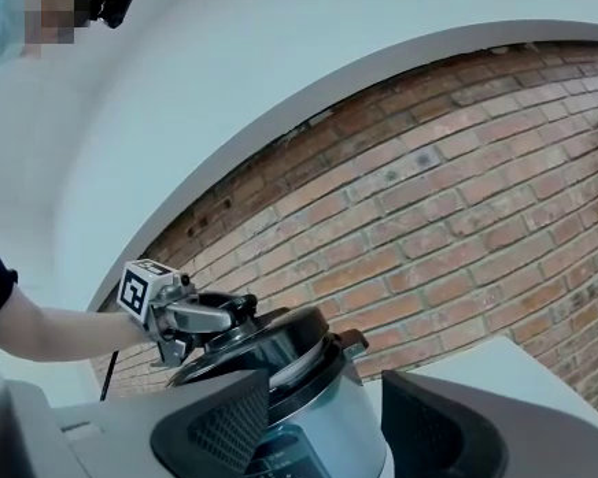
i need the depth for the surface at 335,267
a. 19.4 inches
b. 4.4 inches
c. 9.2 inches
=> a. 19.4 inches
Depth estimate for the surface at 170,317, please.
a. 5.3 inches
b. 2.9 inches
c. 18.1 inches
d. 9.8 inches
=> d. 9.8 inches
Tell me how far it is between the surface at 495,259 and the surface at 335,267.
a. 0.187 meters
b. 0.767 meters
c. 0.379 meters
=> c. 0.379 meters
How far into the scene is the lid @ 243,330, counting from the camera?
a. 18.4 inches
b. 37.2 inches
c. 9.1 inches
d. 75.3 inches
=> c. 9.1 inches
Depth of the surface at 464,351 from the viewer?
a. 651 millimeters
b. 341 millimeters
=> b. 341 millimeters
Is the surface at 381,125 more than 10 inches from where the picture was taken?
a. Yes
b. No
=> a. Yes
